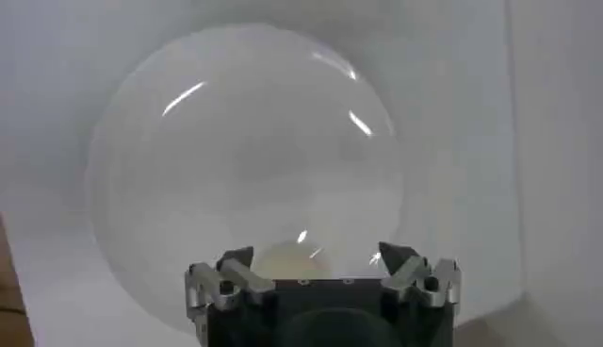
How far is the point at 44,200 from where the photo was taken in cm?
27.4

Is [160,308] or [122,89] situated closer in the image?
[122,89]

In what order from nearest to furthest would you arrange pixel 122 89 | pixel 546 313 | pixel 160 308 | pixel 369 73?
pixel 122 89 → pixel 160 308 → pixel 369 73 → pixel 546 313

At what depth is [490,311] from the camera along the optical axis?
447mm

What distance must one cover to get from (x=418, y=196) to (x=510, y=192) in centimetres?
15.3

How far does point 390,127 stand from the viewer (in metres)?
0.352

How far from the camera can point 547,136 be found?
0.410 m

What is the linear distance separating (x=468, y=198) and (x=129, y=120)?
40.9 centimetres

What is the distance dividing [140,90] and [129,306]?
0.209 meters

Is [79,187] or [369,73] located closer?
[79,187]

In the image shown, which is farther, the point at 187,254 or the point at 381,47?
the point at 381,47

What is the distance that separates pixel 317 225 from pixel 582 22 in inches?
15.26

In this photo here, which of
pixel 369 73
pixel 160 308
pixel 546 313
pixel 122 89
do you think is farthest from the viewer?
pixel 546 313

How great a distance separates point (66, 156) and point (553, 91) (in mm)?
560

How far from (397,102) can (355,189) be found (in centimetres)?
11.6

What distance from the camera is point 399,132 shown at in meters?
0.370

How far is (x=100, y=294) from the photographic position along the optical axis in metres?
0.293

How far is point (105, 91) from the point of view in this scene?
282mm

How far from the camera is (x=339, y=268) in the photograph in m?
0.356

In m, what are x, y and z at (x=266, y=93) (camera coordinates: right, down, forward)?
(-0.038, -0.086, 0.314)

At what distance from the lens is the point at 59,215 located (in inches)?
10.97

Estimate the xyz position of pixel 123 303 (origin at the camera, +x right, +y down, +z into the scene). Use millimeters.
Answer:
(-177, 123, 299)

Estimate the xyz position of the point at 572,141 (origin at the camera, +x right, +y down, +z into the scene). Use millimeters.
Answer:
(341, -45, 385)
